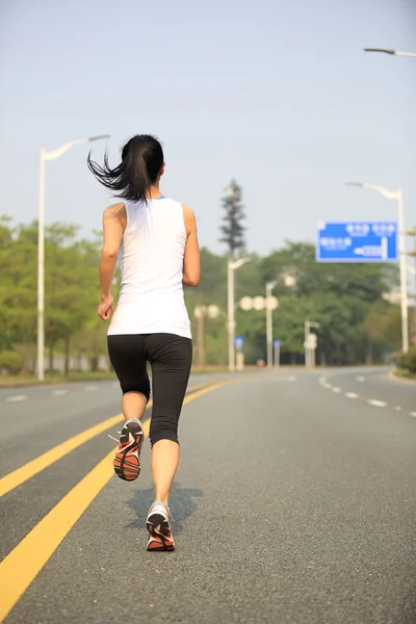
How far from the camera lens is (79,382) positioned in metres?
40.0

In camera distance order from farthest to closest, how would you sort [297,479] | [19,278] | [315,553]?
1. [19,278]
2. [297,479]
3. [315,553]

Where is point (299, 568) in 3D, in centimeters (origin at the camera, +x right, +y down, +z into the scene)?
(40, 112, 454)

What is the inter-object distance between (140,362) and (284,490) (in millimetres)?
2459

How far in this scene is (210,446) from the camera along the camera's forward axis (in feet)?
34.4

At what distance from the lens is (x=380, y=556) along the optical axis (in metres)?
4.80

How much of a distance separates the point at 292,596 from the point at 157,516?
867 mm

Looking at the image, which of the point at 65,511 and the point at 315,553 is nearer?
the point at 315,553

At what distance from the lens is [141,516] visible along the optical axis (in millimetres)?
5922

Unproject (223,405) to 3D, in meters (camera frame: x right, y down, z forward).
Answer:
(0.28, 1.73, 19.34)

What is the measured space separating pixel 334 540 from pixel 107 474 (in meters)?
2.96

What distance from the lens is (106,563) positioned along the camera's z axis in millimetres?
4590

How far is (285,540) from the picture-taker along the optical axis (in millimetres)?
5238

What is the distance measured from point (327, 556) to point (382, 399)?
55.7ft

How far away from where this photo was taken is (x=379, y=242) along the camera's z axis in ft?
156

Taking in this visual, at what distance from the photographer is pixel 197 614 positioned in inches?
147

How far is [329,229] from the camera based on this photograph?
48281mm

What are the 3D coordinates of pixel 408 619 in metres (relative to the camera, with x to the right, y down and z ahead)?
(0.71, 1.09, 3.68)

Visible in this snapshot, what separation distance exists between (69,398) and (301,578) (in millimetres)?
17729

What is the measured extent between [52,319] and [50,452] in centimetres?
3530

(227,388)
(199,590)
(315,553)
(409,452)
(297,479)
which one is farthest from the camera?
(227,388)

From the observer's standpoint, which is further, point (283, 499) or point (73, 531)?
point (283, 499)
